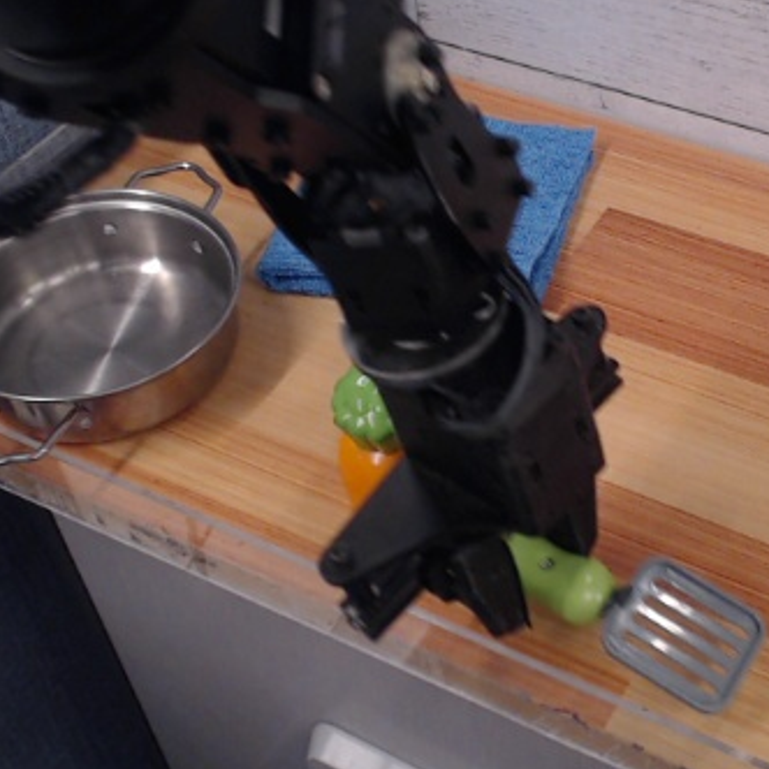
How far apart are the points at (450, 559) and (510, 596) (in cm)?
3.3
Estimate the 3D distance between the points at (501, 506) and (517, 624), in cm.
6.4
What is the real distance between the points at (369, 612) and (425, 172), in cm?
12.5
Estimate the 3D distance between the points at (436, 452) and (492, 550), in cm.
3.5
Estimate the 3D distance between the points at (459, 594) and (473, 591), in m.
0.004
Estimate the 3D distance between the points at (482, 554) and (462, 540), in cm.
0.8
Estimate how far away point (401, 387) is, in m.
0.317
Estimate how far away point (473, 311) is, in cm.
32.0
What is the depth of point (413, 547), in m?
0.339
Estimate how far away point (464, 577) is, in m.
0.356
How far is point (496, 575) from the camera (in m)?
0.367
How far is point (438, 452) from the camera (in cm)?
34.0
